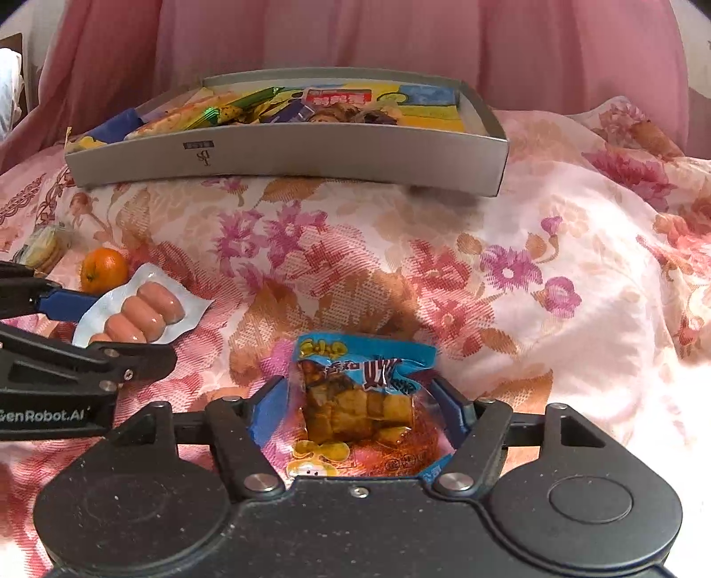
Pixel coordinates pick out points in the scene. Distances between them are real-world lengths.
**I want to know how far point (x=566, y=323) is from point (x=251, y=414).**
About 14.5 cm

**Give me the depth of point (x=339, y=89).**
About 26.9 cm

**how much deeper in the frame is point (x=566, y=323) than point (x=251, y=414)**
About 4.8 cm

